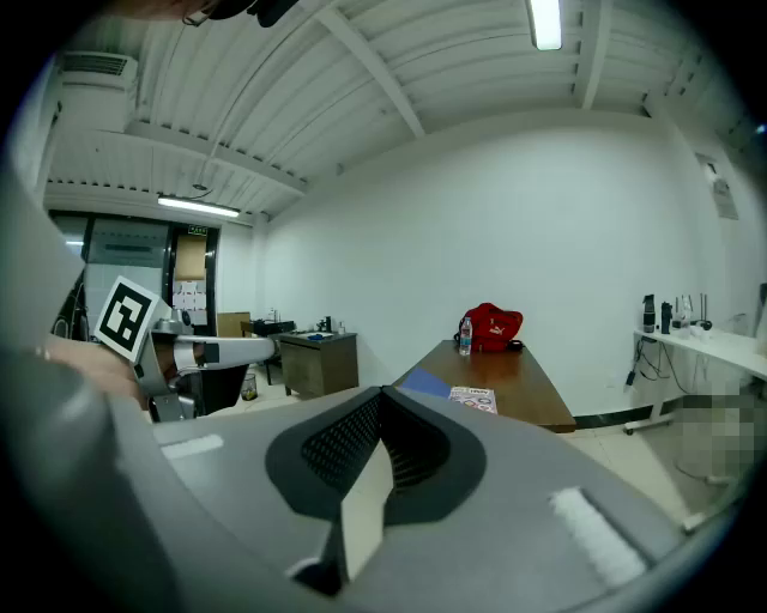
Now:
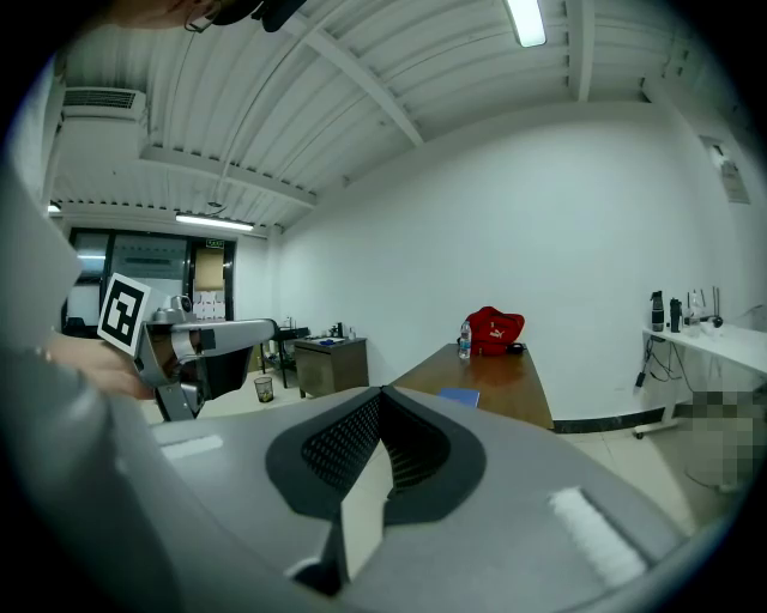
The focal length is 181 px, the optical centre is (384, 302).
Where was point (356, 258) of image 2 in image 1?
[348, 249]
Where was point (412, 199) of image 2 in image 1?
[411, 190]
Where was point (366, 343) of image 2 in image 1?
[356, 338]
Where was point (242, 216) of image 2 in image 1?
[228, 201]
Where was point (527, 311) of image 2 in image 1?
[524, 308]
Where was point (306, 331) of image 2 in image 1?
[291, 324]
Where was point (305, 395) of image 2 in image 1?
[290, 392]
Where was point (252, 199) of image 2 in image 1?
[239, 183]
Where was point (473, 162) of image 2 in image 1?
[476, 157]
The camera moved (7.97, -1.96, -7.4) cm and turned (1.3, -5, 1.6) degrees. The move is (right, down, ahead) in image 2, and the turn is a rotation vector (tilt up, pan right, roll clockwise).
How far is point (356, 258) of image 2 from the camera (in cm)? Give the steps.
Match in image 1: (348, 249)
Lens distortion: small
Corrected for the turn = (348, 249) rotated by (-1.3, 5, -1.6) degrees = (363, 255)
Shift in x = 363 - 356 = 7 px, too small to triangulate
Estimated depth ≈ 199.7 cm
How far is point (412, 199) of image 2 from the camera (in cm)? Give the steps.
Match in image 1: (411, 190)
Lens distortion: too large to triangulate
Estimated depth ≈ 156.3 cm
